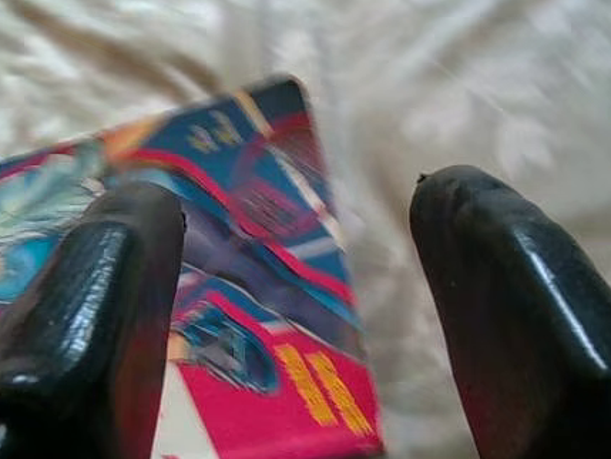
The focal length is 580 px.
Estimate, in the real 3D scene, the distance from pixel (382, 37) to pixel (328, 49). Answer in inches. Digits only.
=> 1.1
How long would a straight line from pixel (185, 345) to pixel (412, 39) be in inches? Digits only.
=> 7.4
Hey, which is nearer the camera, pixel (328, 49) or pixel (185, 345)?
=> pixel (185, 345)
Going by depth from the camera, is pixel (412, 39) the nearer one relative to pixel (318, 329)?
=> no
